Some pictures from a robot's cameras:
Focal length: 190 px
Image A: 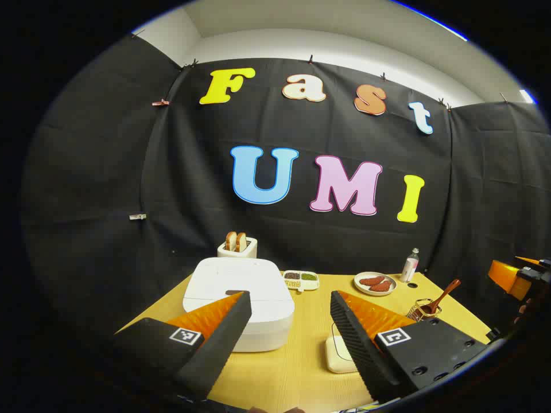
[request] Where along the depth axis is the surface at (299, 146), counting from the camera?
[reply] 790 mm
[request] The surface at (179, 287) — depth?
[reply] 555 mm
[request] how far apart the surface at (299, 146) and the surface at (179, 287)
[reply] 835 mm
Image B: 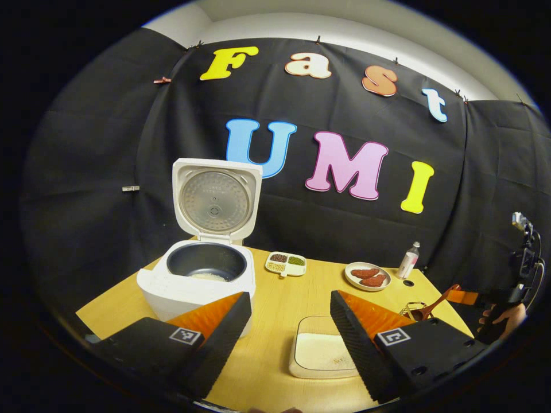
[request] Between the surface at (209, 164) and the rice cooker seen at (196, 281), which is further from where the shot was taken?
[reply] the surface at (209, 164)
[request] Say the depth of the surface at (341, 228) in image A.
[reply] 789 mm
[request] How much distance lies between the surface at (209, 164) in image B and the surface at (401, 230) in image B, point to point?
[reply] 840 mm
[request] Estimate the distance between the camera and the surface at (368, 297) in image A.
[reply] 540 mm
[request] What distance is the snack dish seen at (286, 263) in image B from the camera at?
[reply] 686 mm
